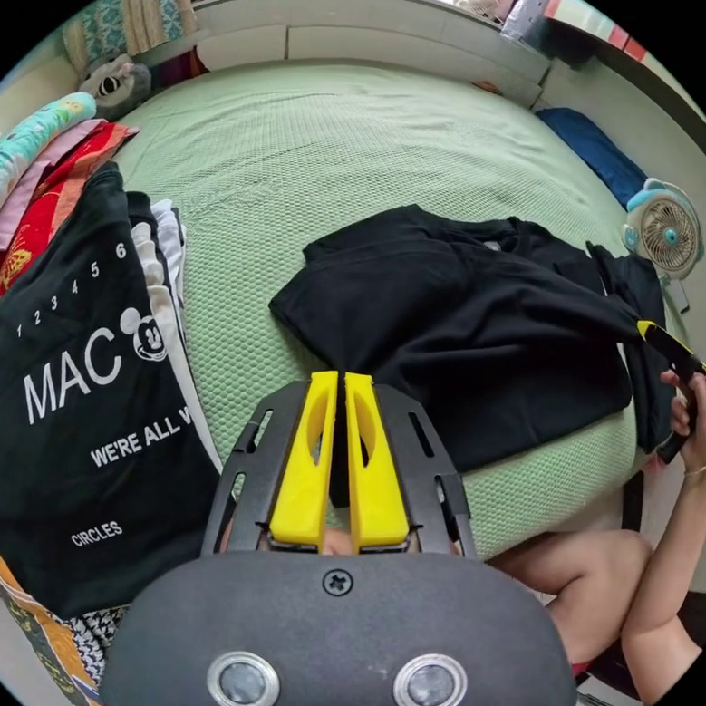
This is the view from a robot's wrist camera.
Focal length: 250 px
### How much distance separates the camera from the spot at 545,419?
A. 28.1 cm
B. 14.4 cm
A

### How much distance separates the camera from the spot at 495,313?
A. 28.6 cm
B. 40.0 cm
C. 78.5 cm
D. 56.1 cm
A

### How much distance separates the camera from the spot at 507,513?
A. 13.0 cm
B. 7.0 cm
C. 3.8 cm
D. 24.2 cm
D

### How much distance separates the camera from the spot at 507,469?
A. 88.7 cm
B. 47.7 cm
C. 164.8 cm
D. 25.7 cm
D

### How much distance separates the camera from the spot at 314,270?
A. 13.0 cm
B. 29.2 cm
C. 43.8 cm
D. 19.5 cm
B

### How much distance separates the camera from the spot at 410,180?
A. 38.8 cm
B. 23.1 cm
A

